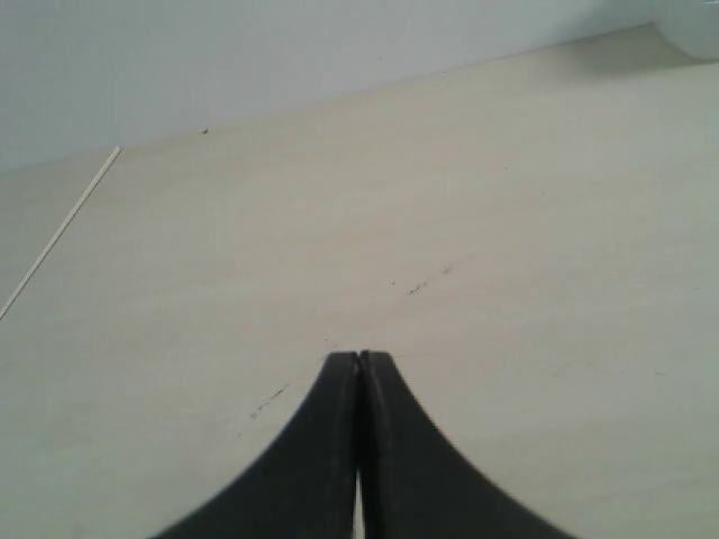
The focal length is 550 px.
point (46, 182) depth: 26.3 in
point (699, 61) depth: 20.3 in
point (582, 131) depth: 18.5 in
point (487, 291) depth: 13.9 in
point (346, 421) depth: 3.4 in
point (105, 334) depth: 16.4 in
